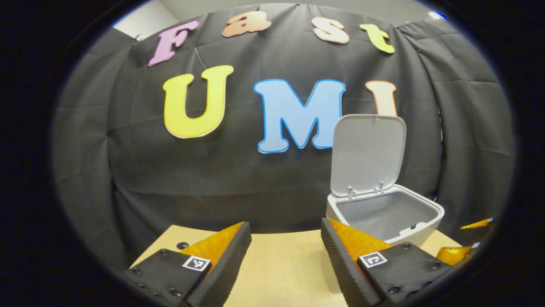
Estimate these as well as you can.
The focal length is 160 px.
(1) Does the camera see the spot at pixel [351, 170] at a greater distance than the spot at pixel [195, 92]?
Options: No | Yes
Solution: No
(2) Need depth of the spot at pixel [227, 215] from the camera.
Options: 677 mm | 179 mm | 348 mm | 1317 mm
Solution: 677 mm
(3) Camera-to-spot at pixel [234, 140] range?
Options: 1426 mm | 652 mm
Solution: 652 mm
